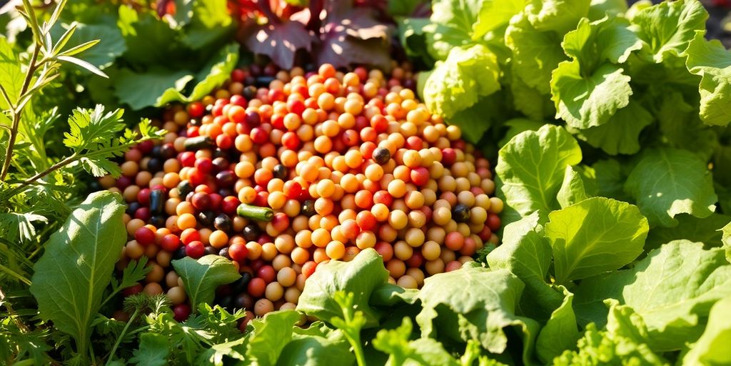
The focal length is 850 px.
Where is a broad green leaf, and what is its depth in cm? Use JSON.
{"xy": [80, 266], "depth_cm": 52.2}
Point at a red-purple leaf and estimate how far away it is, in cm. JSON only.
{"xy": [354, 40], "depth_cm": 70.0}
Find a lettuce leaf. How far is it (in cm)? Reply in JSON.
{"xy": [592, 73], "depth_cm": 60.4}
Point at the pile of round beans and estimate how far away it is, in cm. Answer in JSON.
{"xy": [308, 184], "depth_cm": 60.6}
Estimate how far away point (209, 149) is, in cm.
63.9
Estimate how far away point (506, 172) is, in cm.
60.3
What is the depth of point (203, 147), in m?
0.636
